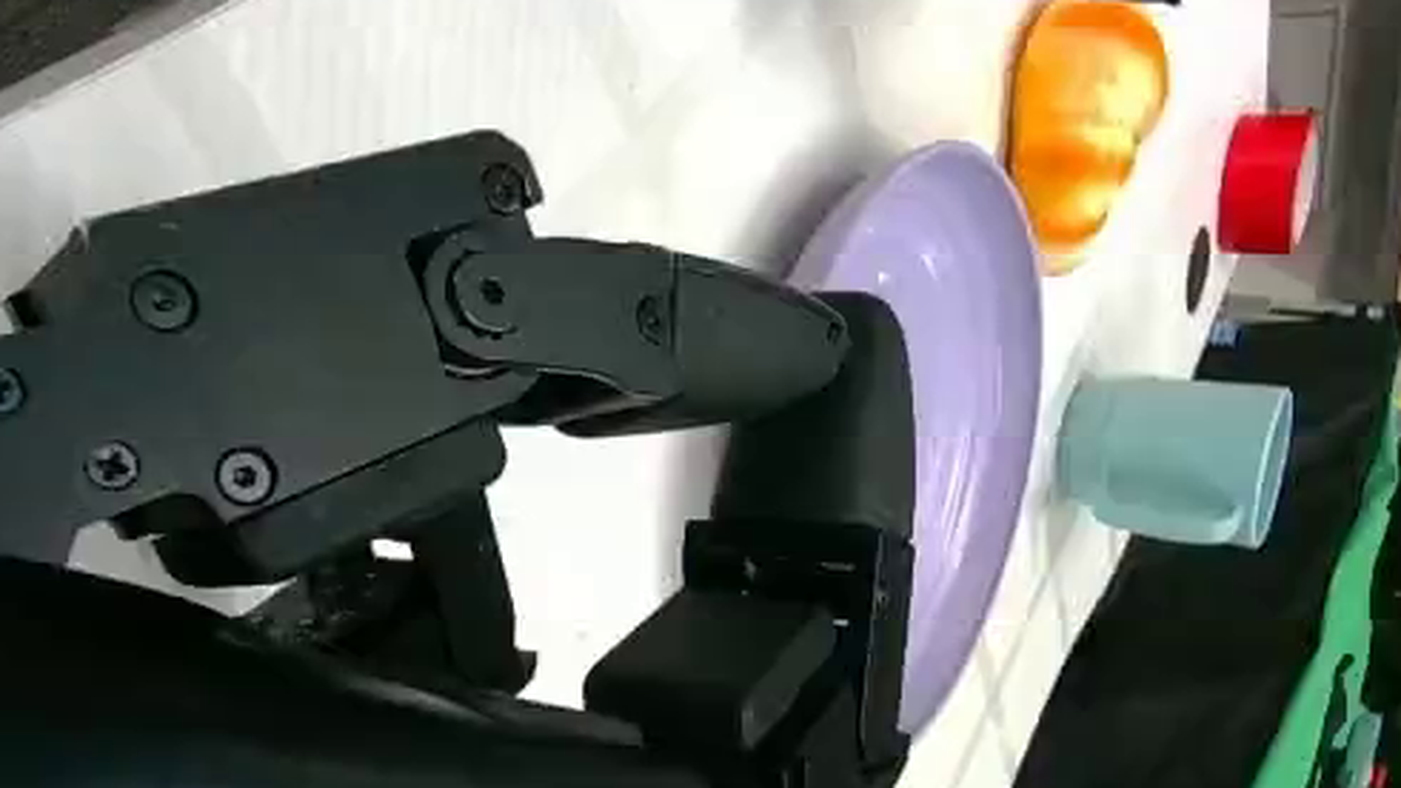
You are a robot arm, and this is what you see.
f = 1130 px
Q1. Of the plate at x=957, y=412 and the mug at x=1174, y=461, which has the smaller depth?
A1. The plate

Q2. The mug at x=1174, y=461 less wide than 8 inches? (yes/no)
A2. Yes

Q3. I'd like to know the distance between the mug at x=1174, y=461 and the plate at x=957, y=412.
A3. Approximately 166 millimetres

